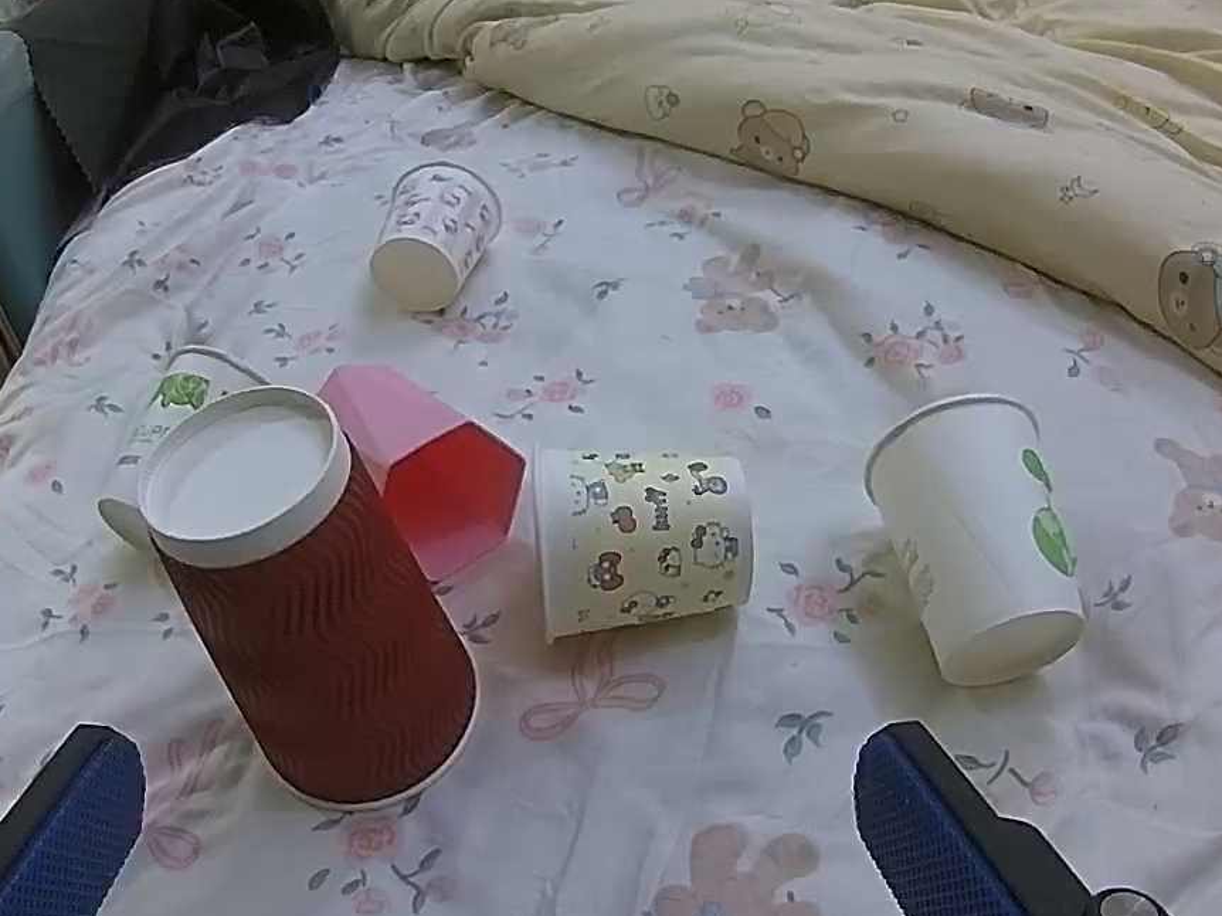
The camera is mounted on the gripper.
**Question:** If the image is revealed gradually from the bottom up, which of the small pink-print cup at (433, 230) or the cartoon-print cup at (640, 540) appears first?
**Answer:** The cartoon-print cup.

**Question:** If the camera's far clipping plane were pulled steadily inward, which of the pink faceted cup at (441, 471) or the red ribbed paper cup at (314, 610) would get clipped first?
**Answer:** The pink faceted cup.

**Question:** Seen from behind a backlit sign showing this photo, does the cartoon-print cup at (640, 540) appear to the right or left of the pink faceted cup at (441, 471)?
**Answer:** Left.

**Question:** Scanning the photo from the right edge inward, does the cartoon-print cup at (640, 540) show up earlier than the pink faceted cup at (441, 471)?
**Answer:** Yes.

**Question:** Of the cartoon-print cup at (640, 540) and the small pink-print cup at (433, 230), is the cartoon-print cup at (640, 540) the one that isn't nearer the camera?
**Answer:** No.

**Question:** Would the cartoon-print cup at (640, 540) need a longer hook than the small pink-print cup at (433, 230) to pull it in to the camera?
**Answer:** No.

